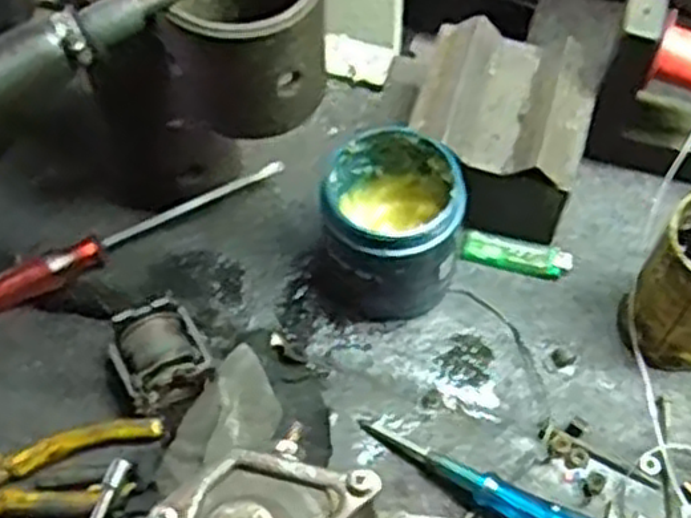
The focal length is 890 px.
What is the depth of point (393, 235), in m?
0.55
